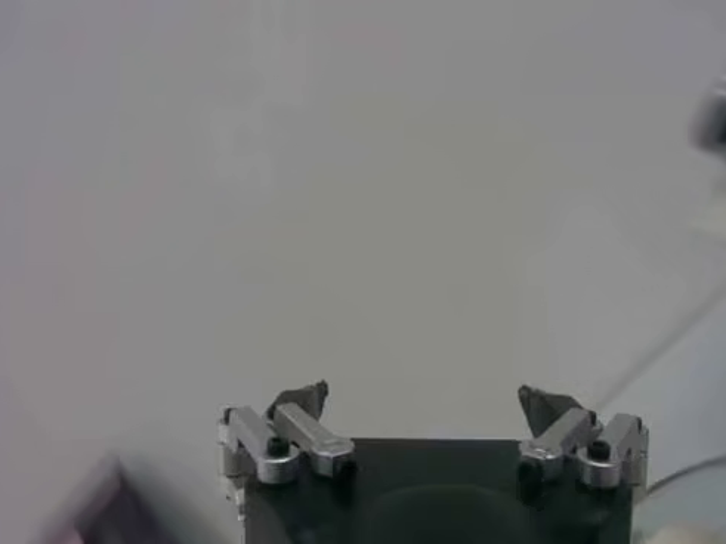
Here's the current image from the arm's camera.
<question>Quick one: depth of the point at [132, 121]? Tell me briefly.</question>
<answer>Somewhere near 0.691 m.</answer>
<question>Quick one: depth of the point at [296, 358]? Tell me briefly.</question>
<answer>Somewhere near 0.710 m.</answer>
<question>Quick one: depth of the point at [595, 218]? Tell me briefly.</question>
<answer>Somewhere near 0.572 m.</answer>
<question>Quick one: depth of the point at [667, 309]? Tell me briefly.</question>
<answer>Somewhere near 0.563 m.</answer>
